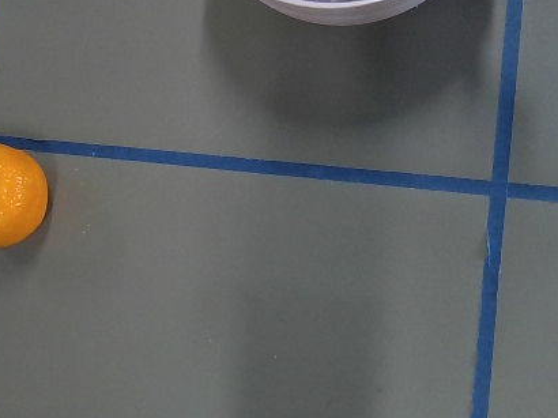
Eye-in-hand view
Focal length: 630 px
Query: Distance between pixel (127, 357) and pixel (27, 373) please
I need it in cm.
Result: 7.5 cm.
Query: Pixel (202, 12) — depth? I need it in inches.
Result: 18.0 in.
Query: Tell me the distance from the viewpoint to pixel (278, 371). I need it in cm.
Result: 41.7 cm.
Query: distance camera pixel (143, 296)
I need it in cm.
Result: 43.8 cm.
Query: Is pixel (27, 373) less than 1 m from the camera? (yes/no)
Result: Yes.
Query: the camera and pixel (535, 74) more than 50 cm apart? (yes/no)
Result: No.
